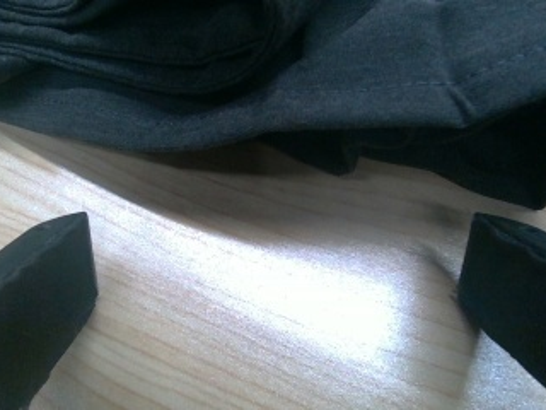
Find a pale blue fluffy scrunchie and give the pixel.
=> not visible
